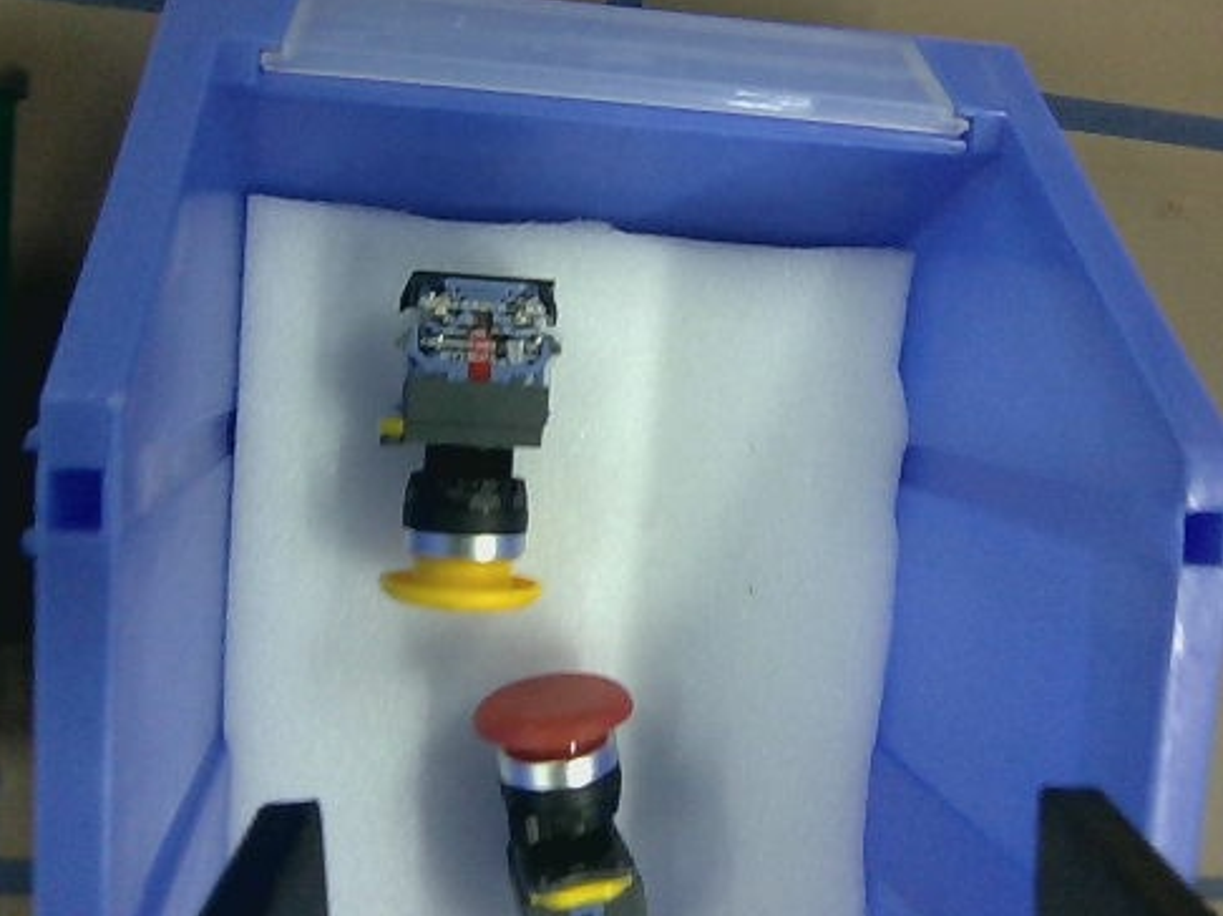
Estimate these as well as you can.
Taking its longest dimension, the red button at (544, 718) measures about 3.7 cm.
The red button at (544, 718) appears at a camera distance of 27.6 cm.
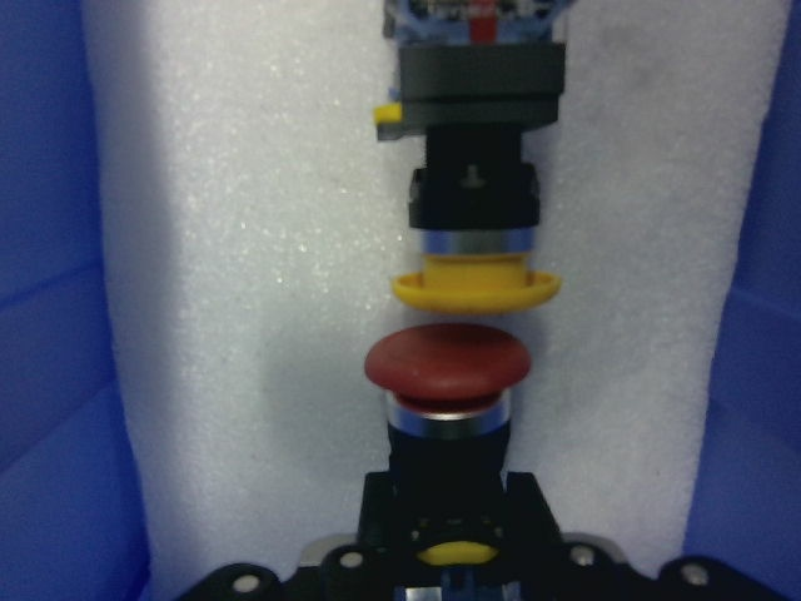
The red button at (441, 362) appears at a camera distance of 13.0 cm.
